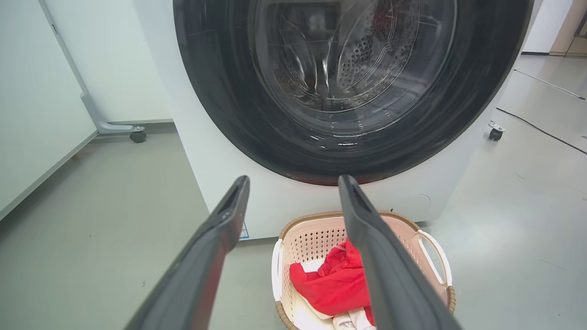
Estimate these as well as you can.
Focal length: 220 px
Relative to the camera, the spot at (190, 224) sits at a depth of 26.7 in.
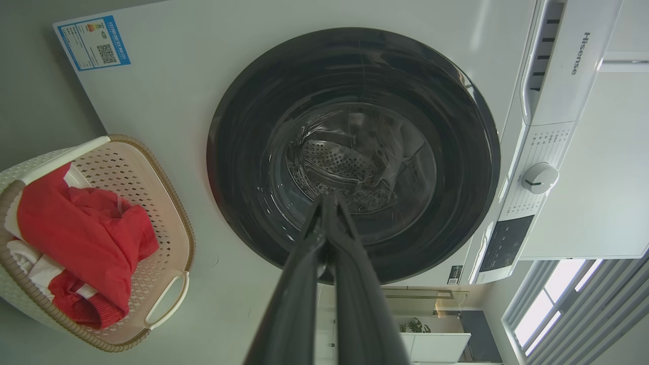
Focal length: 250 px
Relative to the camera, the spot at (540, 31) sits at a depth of 12.4 in.
